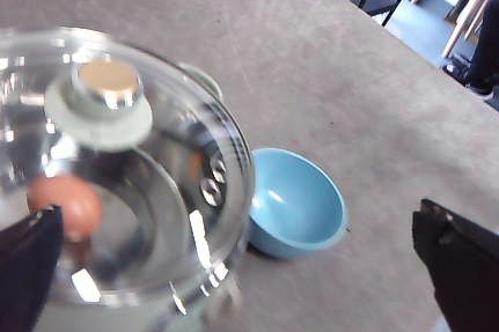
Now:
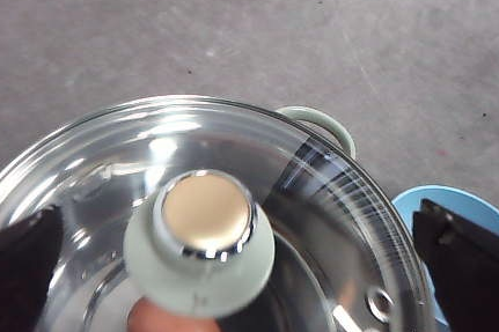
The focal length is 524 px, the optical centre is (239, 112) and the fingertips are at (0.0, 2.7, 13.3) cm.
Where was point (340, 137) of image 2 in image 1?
[213, 88]
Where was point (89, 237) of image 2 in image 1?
[13, 132]
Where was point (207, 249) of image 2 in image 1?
[106, 98]
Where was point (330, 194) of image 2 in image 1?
[192, 117]
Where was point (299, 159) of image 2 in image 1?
[174, 93]
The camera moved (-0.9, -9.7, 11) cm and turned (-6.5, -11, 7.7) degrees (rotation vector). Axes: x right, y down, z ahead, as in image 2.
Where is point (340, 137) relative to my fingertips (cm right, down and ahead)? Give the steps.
Same point in image 1: (213, 88)
Lens distortion: small
With the camera's turn undone = (213, 88) rotated by (6.5, 11, -7.7) degrees = (307, 24)
Shift in y = 24 - 137 = -113 px
Pixels from centre = 24 - 112 = -88 px
Depth = (focal length · move down - pixels from centre · move ahead) / shift = (524 · (-9.7) - (-88) · 11) / (-113) = (-5082.8 - (-968)) / (-113) = -4114.8 / (-113) = 36.4 cm
Right of the camera = (x - centre x) · depth / focal length = (340 - 239) · 36.4 / 524 = 7.0 cm
Down from the camera = (y - centre y) · depth / focal length = (137 - 112) · 36.4 / 524 = 1.7 cm
Offset = (right, down, depth) - fingertips = (7.0, 1.7, 36.4) - (0.0, 2.7, 13.3) = (7.0, -1.0, 23.1) cm
Between the fingers? no
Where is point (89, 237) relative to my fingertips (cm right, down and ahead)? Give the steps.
Same point in image 1: (13, 132)
Lens distortion: small
With the camera's turn undone = (13, 132) rotated by (6.5, 11, -7.7) degrees = (125, 95)
Shift in y = 95 - 237 = -142 px
Pixels from centre = 95 - 112 = -17 px
Depth = (focal length · move down - pixels from centre · move ahead) / shift = (524 · (-9.7) - (-17) · 11) / (-142) = (-5082.8 - (-187)) / (-142) = -4895.8 / (-142) = 34.5 cm
Right of the camera = (x - centre x) · depth / focal length = (89 - 239) · 34.5 / 524 = -9.9 cm
Down from the camera = (y - centre y) · depth / focal length = (237 - 112) · 34.5 / 524 = 8.2 cm
Offset = (right, down, depth) - fingertips = (-9.9, 8.2, 34.5) - (0.0, 2.7, 13.3) = (-9.9, 5.5, 21.2) cm
Between the fingers? no
